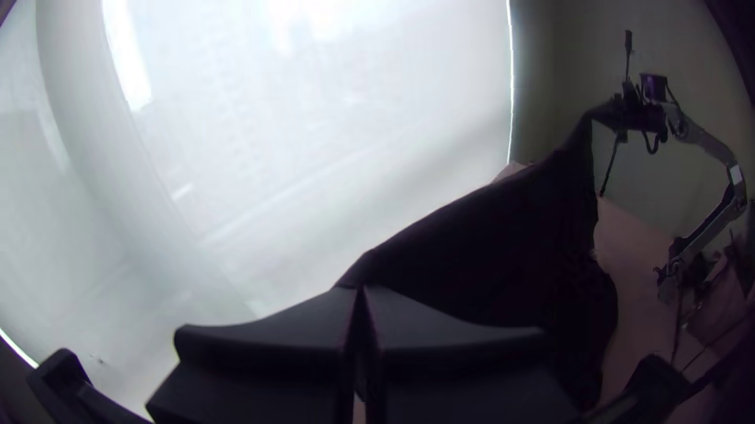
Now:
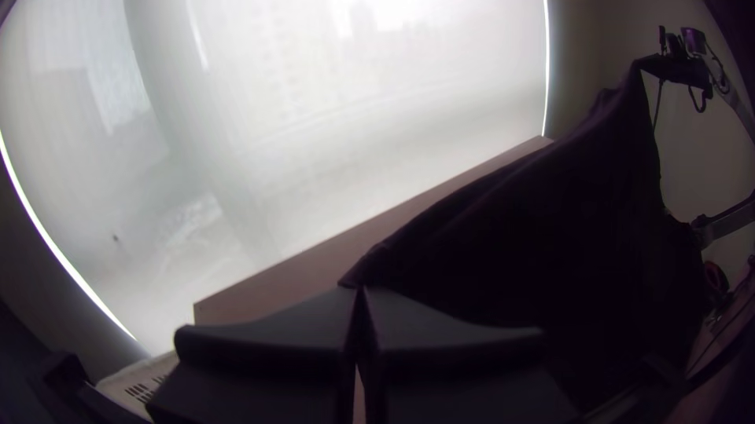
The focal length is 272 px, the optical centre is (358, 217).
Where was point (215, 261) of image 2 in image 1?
hidden
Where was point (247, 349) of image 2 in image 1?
on the gripper
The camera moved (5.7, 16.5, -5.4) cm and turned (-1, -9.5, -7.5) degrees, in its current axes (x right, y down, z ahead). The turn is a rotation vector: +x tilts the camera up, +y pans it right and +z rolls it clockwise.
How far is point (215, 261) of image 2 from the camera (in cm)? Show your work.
Match in image 1: hidden, so can't triangulate
Estimated depth ≈ 62.2 cm
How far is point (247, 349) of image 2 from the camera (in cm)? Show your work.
Match in image 1: it moves with the camera, so can't triangulate
Estimated depth ≈ 3.8 cm
